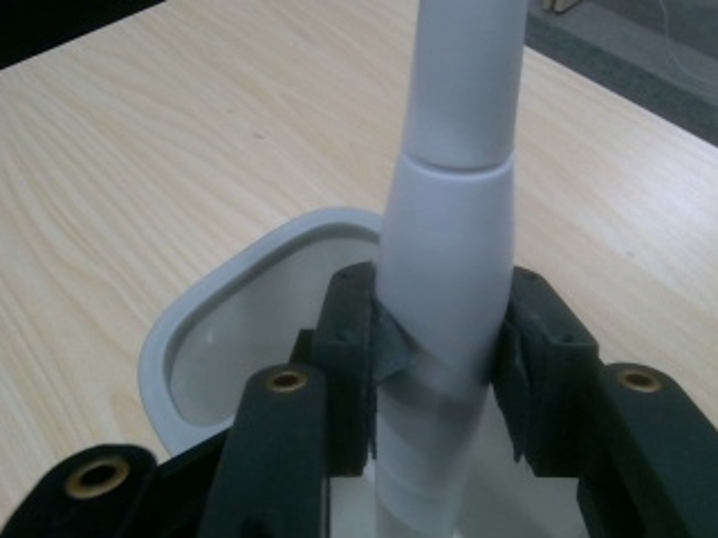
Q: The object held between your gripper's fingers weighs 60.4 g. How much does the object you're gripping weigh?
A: The object I'm gripping weighs 60.4 g.
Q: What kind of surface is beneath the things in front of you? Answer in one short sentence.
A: They are on a light wood-grain tabletop.
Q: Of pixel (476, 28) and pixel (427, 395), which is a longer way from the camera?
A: pixel (427, 395)
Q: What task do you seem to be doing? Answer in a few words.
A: Moving a white handle into or out of a container
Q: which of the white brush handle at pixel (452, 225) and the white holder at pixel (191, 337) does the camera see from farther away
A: the white holder
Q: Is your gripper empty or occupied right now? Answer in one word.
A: Occupied
